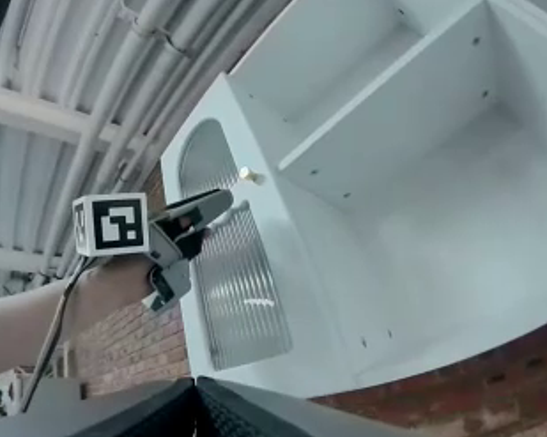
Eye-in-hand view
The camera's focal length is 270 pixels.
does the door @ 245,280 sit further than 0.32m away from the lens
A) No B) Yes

B) Yes

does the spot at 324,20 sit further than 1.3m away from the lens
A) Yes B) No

B) No

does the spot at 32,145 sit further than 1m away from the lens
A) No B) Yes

B) Yes

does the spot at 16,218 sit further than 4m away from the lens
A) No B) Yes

A) No

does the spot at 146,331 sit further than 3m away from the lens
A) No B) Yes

A) No

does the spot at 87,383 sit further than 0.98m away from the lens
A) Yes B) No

A) Yes

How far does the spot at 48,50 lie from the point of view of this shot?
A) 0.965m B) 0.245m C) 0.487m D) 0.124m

A) 0.965m

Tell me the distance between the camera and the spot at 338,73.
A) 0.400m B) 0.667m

B) 0.667m

